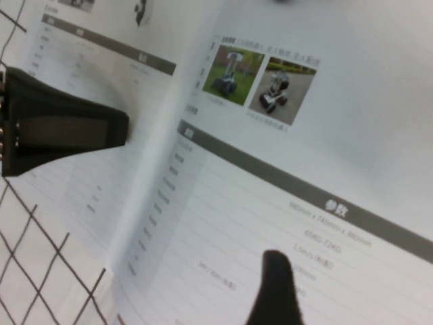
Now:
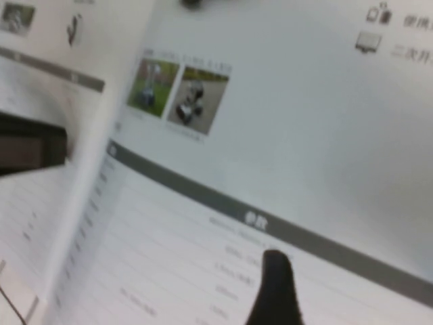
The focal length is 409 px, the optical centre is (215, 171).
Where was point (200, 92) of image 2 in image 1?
[285, 83]
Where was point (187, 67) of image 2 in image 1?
[272, 58]
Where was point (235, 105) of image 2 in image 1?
[322, 96]
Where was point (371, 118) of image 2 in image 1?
out of view
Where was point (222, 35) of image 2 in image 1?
[310, 29]
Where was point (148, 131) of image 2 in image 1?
[228, 117]
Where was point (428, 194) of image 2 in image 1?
out of view
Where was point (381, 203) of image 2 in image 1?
out of view
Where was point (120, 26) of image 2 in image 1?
[200, 15]
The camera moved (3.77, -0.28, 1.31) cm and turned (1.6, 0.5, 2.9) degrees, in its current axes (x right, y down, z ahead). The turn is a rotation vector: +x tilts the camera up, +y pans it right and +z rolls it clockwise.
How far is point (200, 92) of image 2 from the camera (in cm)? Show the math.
In image 1: (285, 83)
Lens distortion: small
With the camera's turn undone = (285, 83) rotated by (-1.6, -0.5, -2.9) degrees = (277, 92)
Shift in x = 277 - 200 = 77 px
Pixels from centre = 277 - 215 = 62 px
Depth = (focal length * move right - pixels from centre * move ahead) / shift = (409 * 3.77 - 62 * 1.31) / 77 = (1541.93 - 81.22) / 77 = 1460.71 / 77 = 19.0 cm
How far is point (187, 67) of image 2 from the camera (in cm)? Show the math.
In image 1: (272, 58)
Lens distortion: small
With the camera's turn undone = (272, 58) rotated by (-1.6, -0.5, -2.9) degrees = (263, 68)
Shift in x = 263 - 187 = 76 px
Pixels from centre = 263 - 215 = 48 px
Depth = (focal length * move right - pixels from centre * move ahead) / shift = (409 * 3.77 - 48 * 1.31) / 76 = (1541.93 - 62.88) / 76 = 1479.05 / 76 = 19.5 cm
